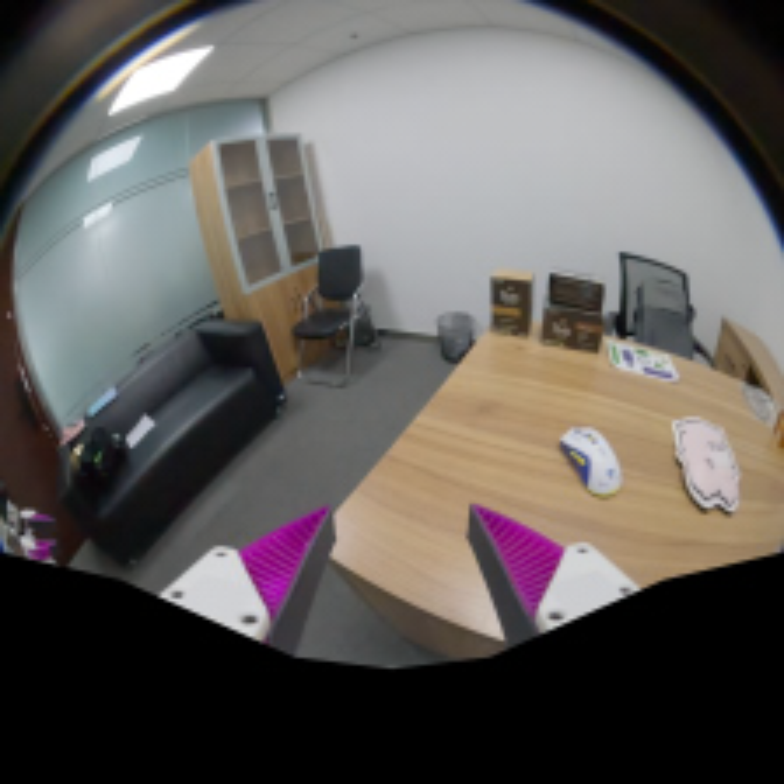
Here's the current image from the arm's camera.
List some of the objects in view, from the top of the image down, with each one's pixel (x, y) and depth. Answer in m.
wooden cabinet: [257, 208], 1.615 m
brown cardboard box: [509, 292], 0.644 m
black office chair: [334, 306], 2.341 m
brown cardboard box: [565, 327], 0.598 m
trash can: [456, 330], 1.823 m
black leather sofa: [215, 386], 1.477 m
white computer mouse: [596, 463], 0.328 m

